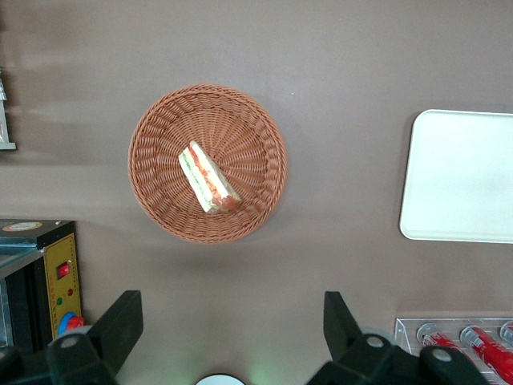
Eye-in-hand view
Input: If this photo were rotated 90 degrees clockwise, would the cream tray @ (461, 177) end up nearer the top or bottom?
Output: bottom
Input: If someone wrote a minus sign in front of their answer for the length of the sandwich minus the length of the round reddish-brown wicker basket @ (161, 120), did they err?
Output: no
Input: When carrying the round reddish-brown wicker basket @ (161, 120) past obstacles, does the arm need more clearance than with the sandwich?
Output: yes
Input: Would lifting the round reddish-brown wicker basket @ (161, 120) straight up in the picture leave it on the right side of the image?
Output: no
